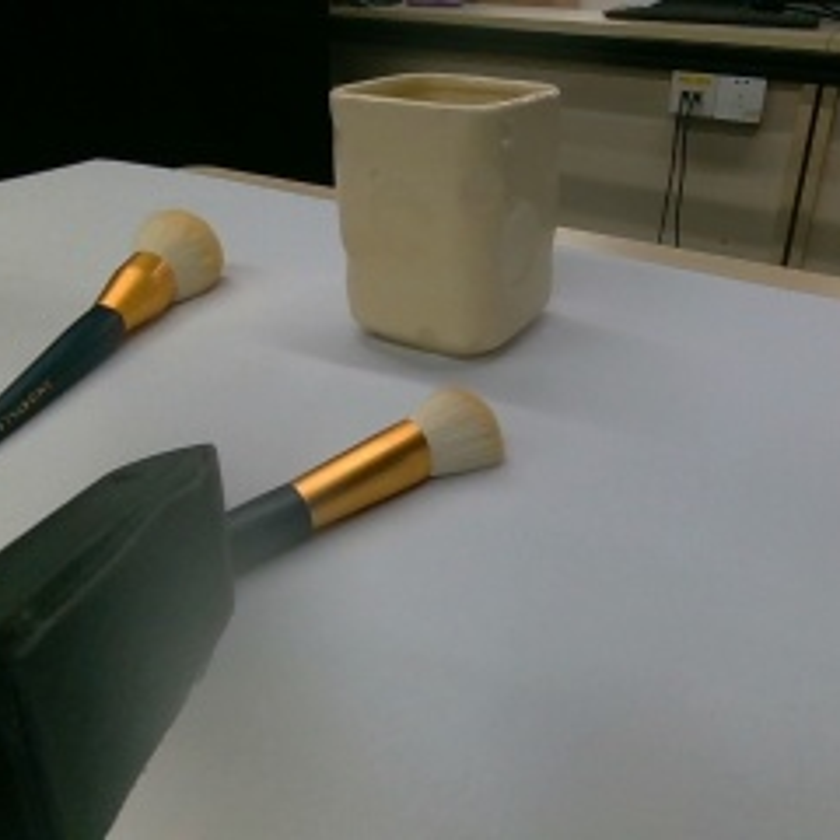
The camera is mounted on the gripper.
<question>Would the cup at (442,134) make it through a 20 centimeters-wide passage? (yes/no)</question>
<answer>yes</answer>
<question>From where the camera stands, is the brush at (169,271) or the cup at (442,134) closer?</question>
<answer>the cup</answer>
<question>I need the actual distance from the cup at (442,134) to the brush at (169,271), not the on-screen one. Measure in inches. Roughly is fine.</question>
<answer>about 7 inches</answer>
